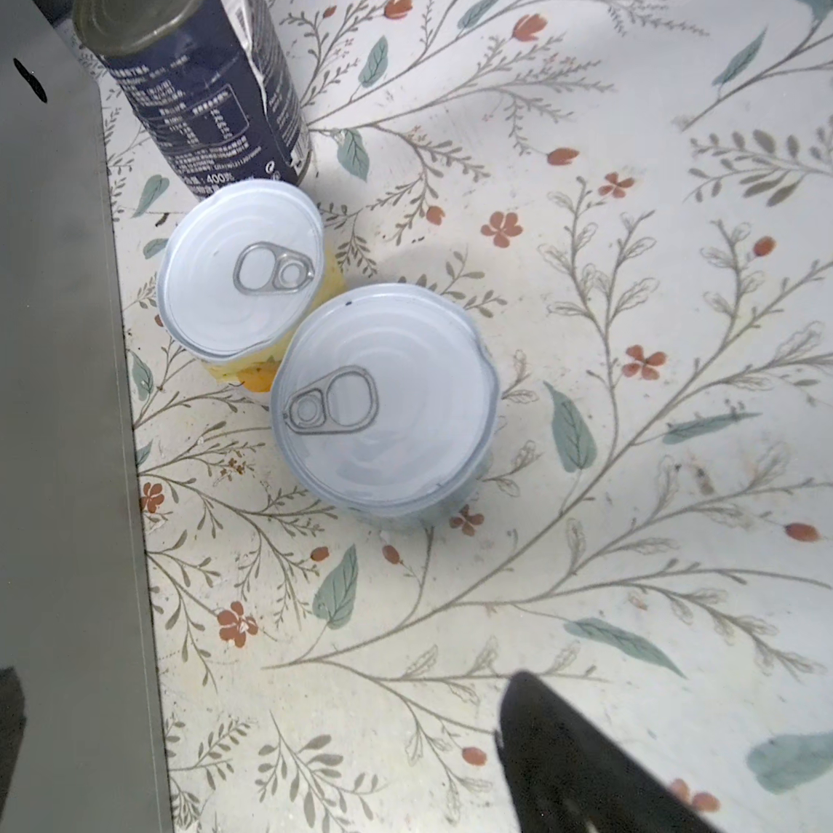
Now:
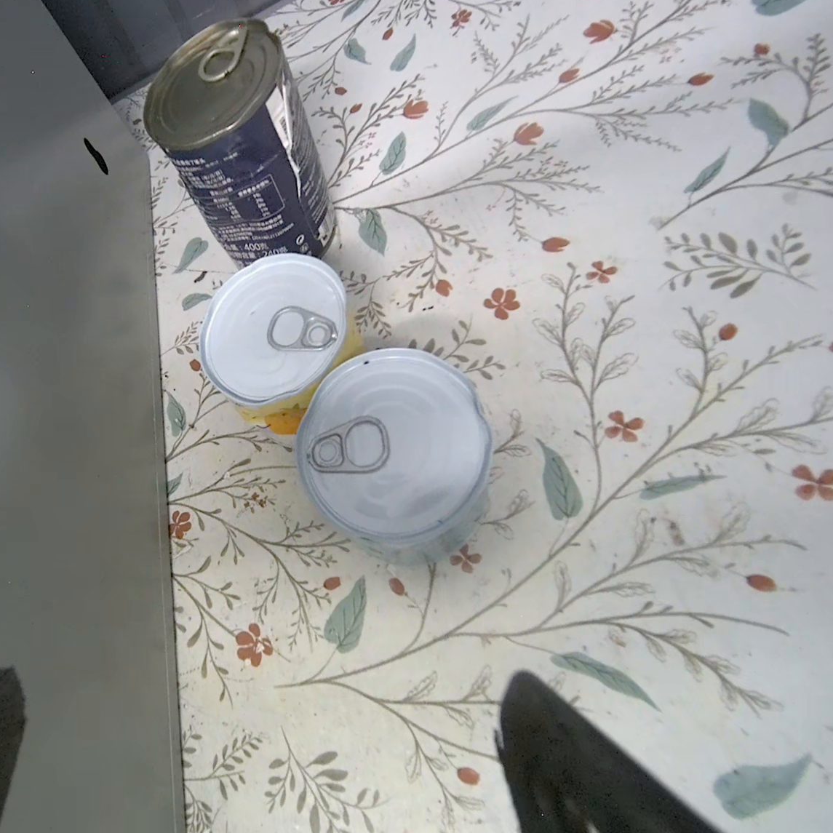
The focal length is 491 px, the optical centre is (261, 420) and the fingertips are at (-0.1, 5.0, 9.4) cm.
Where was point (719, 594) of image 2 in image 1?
[754, 547]
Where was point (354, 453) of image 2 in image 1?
[338, 410]
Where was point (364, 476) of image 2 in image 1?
[350, 436]
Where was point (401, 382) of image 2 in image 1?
[390, 324]
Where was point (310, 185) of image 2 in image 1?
[277, 98]
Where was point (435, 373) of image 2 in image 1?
[429, 312]
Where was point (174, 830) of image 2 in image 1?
[159, 823]
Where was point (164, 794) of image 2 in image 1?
[148, 786]
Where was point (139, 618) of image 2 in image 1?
[109, 603]
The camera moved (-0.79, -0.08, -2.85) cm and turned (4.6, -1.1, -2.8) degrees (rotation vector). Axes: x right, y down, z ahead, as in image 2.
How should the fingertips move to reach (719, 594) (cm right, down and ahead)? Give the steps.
In image 1: (754, 547)
Lens distortion: small
Corrected for the turn = (754, 547) rotated by (-4.6, 1.1, 2.8) degrees = (779, 619)
Shift in x = 779 - 719 = 60 px
Pixels from centre = 779 - 261 = 518 px
Depth = (focal length * move right - pixels from centre * move ahead) / shift = (491 * (-0.79) - 518 * (-2.85)) / 60 = (-387.89 - (-1476.3)) / 60 = 1088.41 / 60 = 18.1 cm
Right of the camera ≈ 17.0 cm
Down from the camera ≈ 6.0 cm
Offset = (right, down, depth) - fingertips = (17.0, 6.0, 18.1) - (-0.1, 5.0, 9.4) = (17.1, 1.0, 8.7) cm
Between the fingers? no
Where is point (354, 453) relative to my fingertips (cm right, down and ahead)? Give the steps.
In image 1: (338, 410)
Lens distortion: small
Corrected for the turn = (338, 410) rotated by (-4.6, 1.1, 2.8) degrees = (347, 454)
Shift in x = 347 - 354 = -7 px, too small to triangulate
Estimated depth ≈ 19.6 cm
Right of the camera = (x - centre x) * depth / focal length = (354 - 261) * 19.6 / 491 = 3.7 cm
Down from the camera = (y - centre y) * depth / focal length = (453 - 420) * 19.6 / 491 = 1.3 cm
Offset = (right, down, depth) - fingertips = (3.7, 1.3, 19.6) - (-0.1, 5.0, 9.4) = (3.8, -3.7, 10.2) cm
Between the fingers? no
